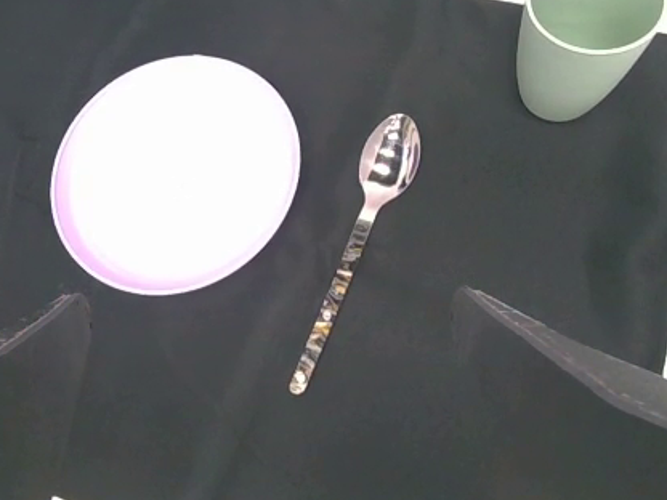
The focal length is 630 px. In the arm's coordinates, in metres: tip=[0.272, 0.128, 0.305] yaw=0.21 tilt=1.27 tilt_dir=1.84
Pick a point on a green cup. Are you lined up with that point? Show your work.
Green cup: pixel (595, 5)
Spot straight below the gripper: (354, 418)
Gap right in the picture ~ 0.174 m
Gap up in the picture ~ 0.250 m
Picture right, in the arm's axes = (cos(yaw), sin(yaw)) = (cos(0.21), sin(0.21)) = (0.978, 0.208)
Picture up, in the arm's axes = (-sin(yaw), cos(yaw)) = (-0.208, 0.978)
Move = gap right * picture right + gap up * picture up = 0.174 * (0.978, 0.208) + 0.250 * (-0.208, 0.978) = (0.118, 0.281) m
Target = tip + move = (0.272, 0.128) + (0.118, 0.281) = (0.390, 0.409) m
Distance to move = sqrt(0.118**2 + 0.281**2) = 0.305 m
Lined up (within 0.02 m)? 0.305 >= 0.02, so no
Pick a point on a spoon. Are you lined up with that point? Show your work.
Spoon: pixel (388, 165)
Spot straight below the gripper: (354, 418)
Gap right in the picture ~ 0.033 m
Gap up in the picture ~ 0.171 m
Picture right, in the arm's axes = (cos(yaw), sin(yaw)) = (cos(0.21), sin(0.21)) = (0.978, 0.208)
Picture up, in the arm's axes = (-sin(yaw), cos(yaw)) = (-0.208, 0.978)
Move = gap right * picture right + gap up * picture up = 0.033 * (0.978, 0.208) + 0.171 * (-0.208, 0.978) = (-0.003, 0.174) m
Target = tip + move = (0.272, 0.128) + (-0.003, 0.174) = (0.269, 0.302) m
Distance to move = sqrt((-0.003)**2 + 0.174**2) = 0.174 m
Lined up (within 0.02 m)? 0.174 >= 0.02, so no
